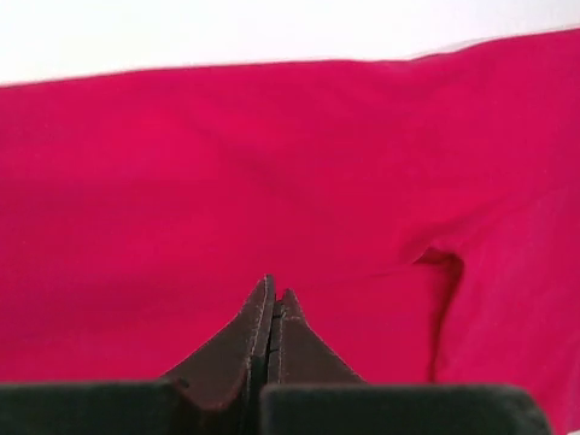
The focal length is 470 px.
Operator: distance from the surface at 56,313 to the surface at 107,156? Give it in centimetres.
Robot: Approximately 7 centimetres.
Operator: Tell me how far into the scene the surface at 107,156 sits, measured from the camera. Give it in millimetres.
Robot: Approximately 210 millimetres.
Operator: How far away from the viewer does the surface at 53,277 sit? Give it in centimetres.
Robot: Approximately 21 centimetres.
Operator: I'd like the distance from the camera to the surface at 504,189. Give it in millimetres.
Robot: Approximately 260 millimetres.
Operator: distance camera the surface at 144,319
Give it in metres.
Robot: Approximately 0.22 metres.
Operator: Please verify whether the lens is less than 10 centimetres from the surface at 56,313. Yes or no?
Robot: No.
